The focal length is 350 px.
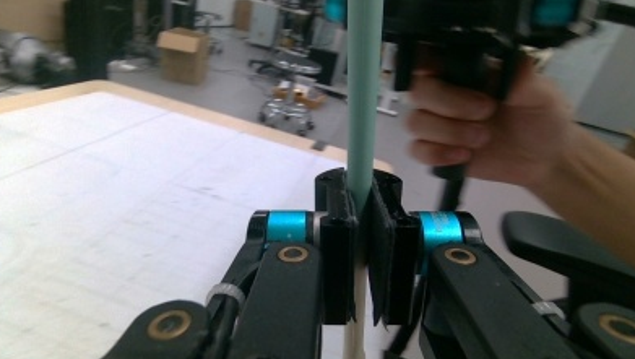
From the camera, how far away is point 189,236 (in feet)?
1.049

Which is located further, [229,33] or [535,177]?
[229,33]

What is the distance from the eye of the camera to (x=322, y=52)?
3.283 meters

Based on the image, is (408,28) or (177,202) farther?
(177,202)

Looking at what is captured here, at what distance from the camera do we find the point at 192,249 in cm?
30.7

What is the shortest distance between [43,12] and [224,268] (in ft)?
10.653

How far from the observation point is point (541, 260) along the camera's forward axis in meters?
0.351

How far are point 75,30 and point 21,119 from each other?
3.083ft

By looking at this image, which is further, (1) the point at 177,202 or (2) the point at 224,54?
(2) the point at 224,54

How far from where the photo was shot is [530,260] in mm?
359

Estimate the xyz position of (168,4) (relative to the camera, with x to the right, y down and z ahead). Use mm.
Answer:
(-1352, -1588, 3188)

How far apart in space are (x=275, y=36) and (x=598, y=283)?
4.060 metres

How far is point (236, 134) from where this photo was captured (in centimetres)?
55.1

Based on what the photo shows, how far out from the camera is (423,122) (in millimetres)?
207

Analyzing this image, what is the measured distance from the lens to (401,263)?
0.258 feet

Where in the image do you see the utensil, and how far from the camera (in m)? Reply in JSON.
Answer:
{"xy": [361, 91], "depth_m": 0.082}

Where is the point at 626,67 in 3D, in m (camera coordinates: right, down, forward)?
(3.937, -1.430, 4.444)

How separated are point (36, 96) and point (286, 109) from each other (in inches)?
76.03
